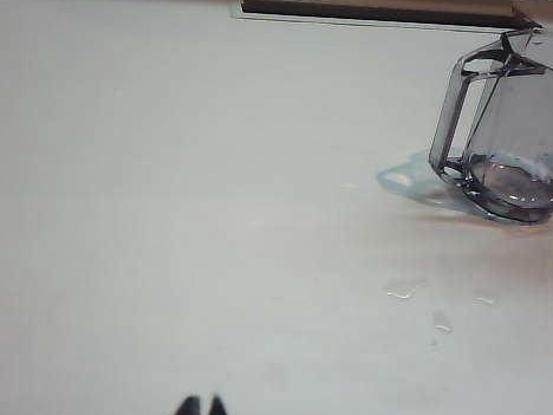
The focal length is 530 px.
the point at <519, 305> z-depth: 299 mm.
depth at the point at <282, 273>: 298 mm.
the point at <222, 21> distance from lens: 591 mm.
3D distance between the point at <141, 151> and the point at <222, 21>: 275 mm.
